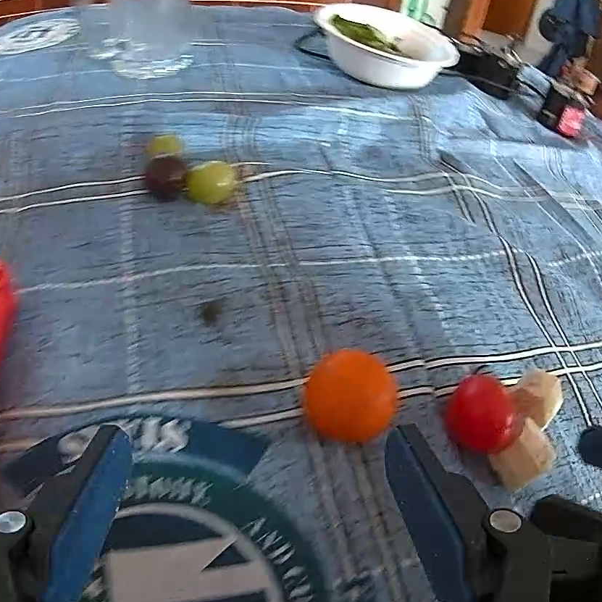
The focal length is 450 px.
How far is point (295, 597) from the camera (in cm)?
13.6
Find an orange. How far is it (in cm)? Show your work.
Position in the image: (350, 390)
Endpoints: (303, 395), (396, 395)
Apparent size = 396 - 303 = 93 px
True size ≈ 3.6 cm
Depth = focal length · true size / apparent size = 450 · 3.6 / 93 = 17.4 cm
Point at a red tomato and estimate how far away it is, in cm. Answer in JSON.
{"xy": [482, 419], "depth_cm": 15.9}
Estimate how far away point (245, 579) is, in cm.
13.9
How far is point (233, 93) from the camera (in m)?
0.36
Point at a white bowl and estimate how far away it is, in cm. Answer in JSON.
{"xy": [430, 50], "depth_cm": 39.8}
